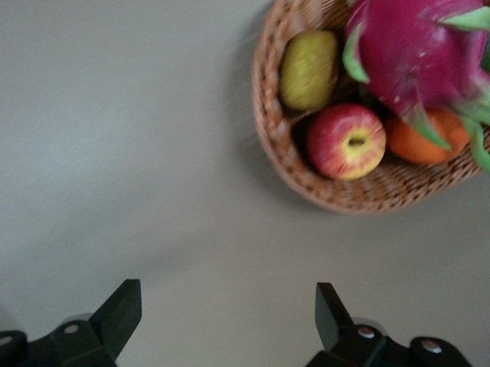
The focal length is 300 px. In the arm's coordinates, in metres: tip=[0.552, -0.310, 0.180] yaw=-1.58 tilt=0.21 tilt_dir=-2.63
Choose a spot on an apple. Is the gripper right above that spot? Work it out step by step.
Apple: at (346, 141)
Where the gripper would land: (221, 198)
Gap right in the image ≈ 0.111 m
Gap up in the image ≈ 0.072 m
Image right, in the arm's axes = (cos(yaw), sin(yaw)) = (cos(-1.58), sin(-1.58)) = (-0.009, -1.000)
Image up, in the arm's axes = (-sin(yaw), cos(yaw)) = (1.000, -0.009)
Move = gap right × image right + gap up × image up = 0.111 × (-0.009, -1.000) + 0.072 × (1.000, -0.009) = (0.071, -0.112) m
Goal = tip + move = (0.552, -0.310) + (0.071, -0.112) = (0.623, -0.422) m
Distance to move = √(0.071² + (-0.112)²) = 0.133 m
Lined up (within 0.02 m)? 0.133 ≥ 0.02, so no
